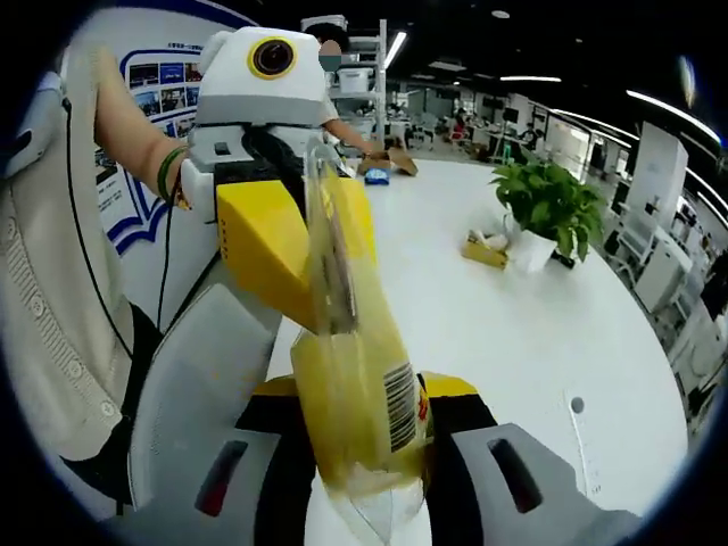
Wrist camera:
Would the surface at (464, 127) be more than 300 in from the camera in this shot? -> No
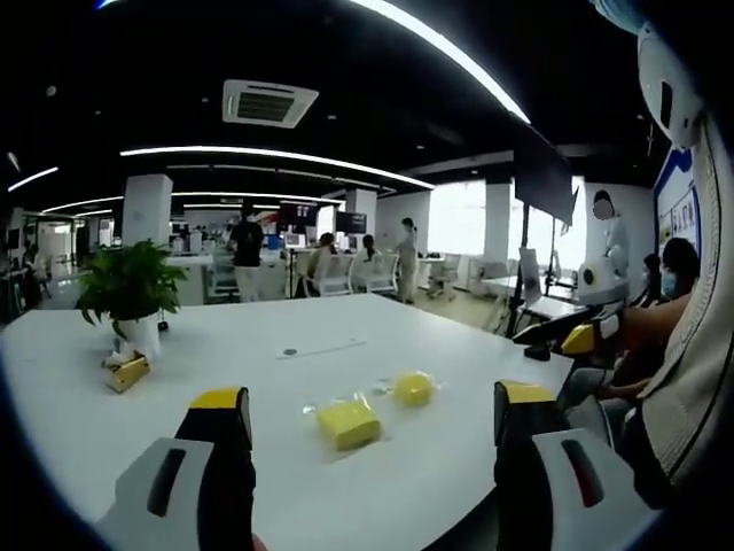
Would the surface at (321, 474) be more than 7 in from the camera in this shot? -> Yes
